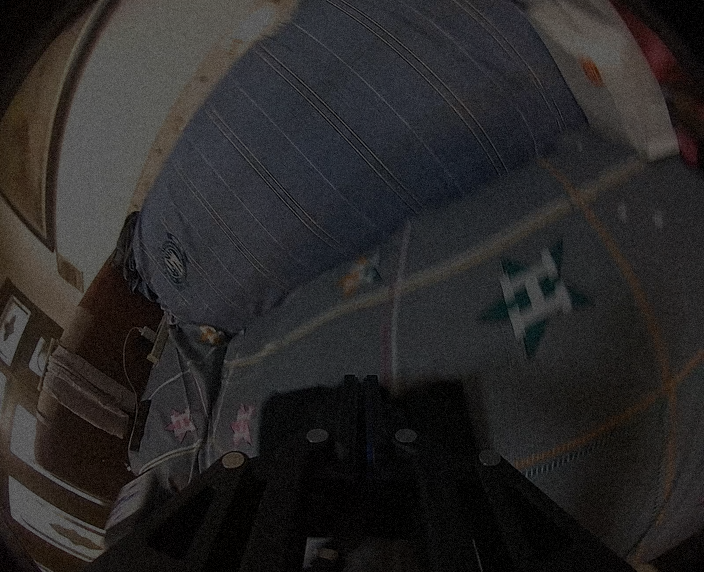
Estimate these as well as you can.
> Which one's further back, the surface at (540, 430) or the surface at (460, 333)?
The surface at (460, 333)
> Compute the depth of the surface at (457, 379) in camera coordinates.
Approx. 211 mm
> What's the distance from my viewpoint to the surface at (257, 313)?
Approx. 636 mm
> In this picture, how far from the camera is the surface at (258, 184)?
Approx. 433 mm
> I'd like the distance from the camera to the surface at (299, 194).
Approx. 428 mm
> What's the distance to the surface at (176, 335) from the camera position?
Approx. 673 mm
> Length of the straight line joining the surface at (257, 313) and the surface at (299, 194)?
Approx. 326 mm
